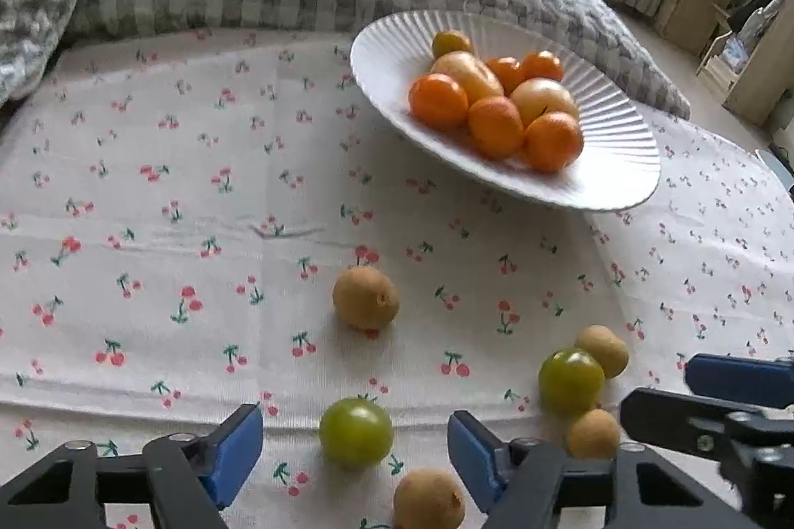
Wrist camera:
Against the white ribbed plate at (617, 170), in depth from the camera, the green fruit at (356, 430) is closer.
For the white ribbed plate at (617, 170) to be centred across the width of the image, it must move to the left.
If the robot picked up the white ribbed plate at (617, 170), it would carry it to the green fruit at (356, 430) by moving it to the left in the frame.
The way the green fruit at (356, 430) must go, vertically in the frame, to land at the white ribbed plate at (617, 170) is up.
